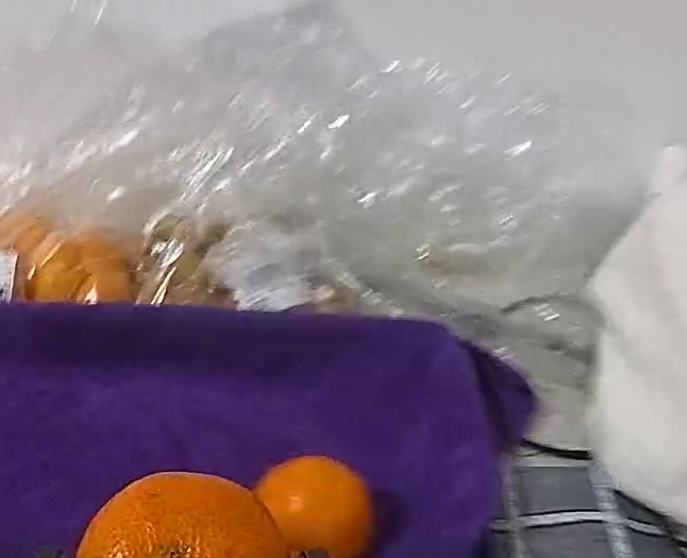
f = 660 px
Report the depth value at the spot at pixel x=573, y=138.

0.370 meters

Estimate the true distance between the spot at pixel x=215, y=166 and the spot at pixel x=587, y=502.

0.275 meters

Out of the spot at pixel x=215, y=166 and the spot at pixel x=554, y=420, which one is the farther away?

the spot at pixel x=215, y=166

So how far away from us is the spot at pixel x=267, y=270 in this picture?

0.344 meters

